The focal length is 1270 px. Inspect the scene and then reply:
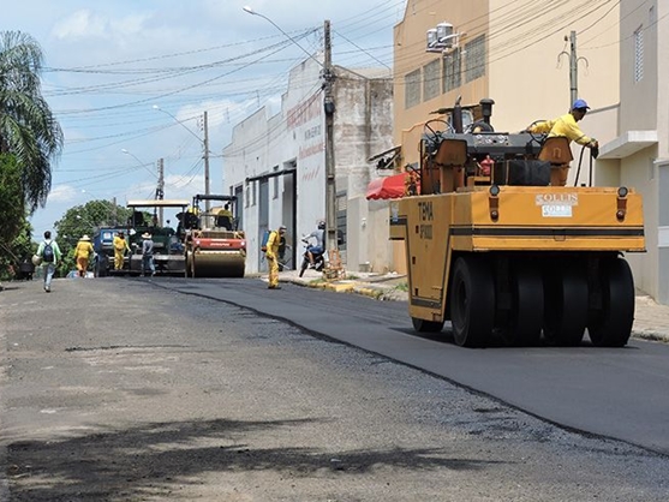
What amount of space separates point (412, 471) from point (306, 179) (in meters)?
48.0

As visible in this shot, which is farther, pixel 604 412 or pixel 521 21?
pixel 521 21

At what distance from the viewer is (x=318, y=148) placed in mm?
52746

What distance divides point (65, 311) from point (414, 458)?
1516cm

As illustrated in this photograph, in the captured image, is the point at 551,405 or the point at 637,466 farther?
the point at 551,405

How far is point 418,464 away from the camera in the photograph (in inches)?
302

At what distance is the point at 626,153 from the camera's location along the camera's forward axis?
26.5 metres

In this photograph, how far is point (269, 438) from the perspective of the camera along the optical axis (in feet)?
28.6

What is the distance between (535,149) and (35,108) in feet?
100

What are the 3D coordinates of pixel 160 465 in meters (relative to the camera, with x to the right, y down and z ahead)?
(-1.07, 1.32, 7.79)

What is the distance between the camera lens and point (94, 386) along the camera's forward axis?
12005mm

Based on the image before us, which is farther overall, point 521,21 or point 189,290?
point 521,21

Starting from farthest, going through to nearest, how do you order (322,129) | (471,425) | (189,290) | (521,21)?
(322,129)
(521,21)
(189,290)
(471,425)

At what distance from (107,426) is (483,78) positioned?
27.5 m

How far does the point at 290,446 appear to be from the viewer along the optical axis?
8388 mm

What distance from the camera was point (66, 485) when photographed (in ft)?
23.7

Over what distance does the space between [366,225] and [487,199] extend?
2855cm

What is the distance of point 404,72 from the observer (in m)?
43.5

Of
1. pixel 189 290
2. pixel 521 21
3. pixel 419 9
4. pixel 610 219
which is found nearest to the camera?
pixel 610 219

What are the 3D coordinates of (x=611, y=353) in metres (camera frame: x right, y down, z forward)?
(3.11, 1.15, 14.21)

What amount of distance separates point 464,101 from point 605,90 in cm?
414

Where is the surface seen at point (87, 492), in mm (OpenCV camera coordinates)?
(-1371, 1341, 6992)

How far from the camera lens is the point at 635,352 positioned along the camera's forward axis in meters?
14.6
